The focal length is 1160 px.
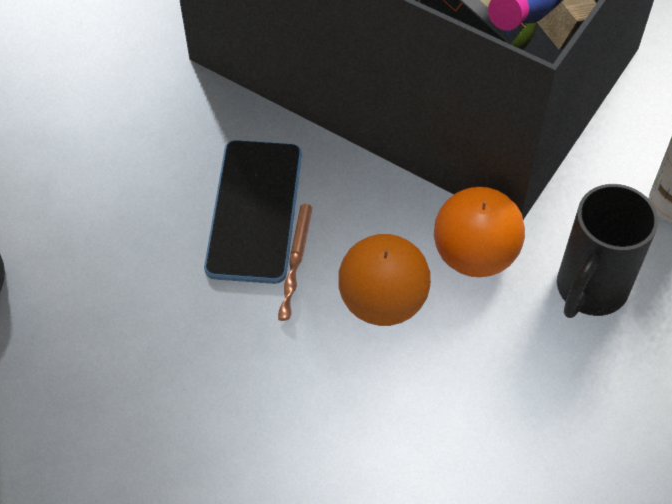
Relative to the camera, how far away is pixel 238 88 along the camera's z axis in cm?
116.3

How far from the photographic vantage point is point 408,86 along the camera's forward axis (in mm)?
1007

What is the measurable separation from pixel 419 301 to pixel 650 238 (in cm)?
19.6

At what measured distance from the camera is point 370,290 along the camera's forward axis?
964 millimetres

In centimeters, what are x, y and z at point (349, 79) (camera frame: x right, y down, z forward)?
(1.2, -15.6, 104.9)

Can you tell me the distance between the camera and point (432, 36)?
0.939m

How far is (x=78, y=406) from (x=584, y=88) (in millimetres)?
520

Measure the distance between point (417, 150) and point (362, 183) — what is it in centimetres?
6.4

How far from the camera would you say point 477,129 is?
3.270ft

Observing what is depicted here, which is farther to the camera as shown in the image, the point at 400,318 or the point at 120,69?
the point at 120,69

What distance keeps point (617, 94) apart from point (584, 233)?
270 millimetres

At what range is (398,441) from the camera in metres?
0.961

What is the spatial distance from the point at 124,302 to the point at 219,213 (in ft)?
0.397

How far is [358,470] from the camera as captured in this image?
0.947m

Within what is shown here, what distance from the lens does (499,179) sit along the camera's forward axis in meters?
1.033

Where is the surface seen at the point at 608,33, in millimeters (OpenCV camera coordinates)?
(236, -189, 1003)

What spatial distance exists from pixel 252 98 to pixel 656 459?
51.6cm

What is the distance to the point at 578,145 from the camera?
1.123m

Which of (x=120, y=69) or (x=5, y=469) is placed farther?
(x=120, y=69)

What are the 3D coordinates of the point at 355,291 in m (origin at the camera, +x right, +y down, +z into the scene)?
(0.016, 0.033, 0.972)
